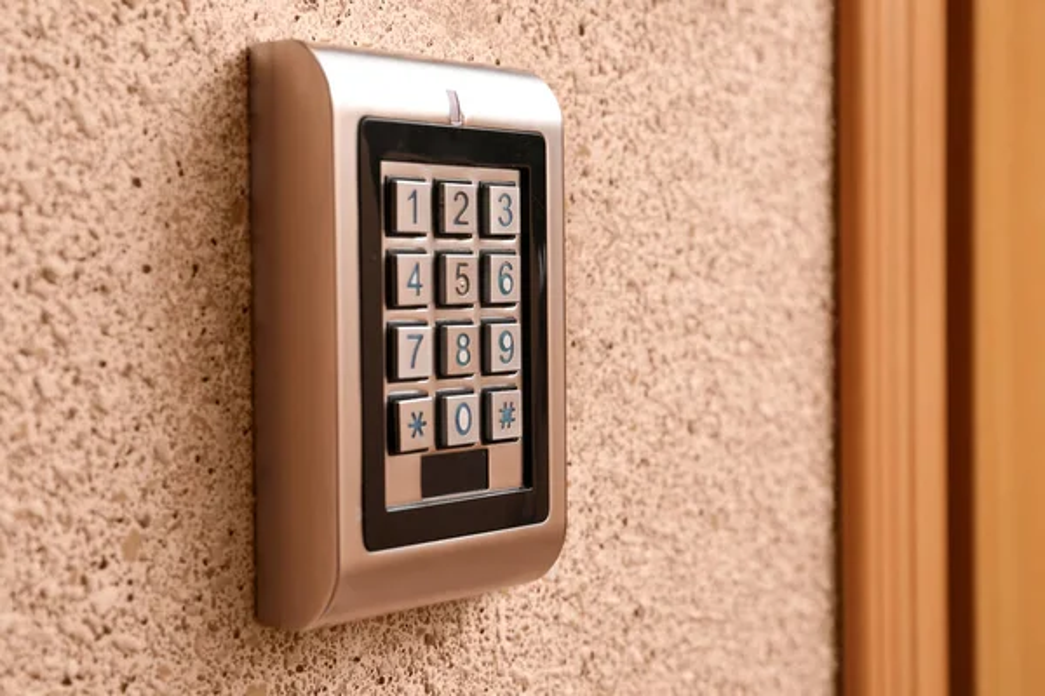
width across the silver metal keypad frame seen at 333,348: 0.065 m
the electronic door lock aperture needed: 0.065 m
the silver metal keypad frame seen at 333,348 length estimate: 0.119 m
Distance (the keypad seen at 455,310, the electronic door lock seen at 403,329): 0.014 m
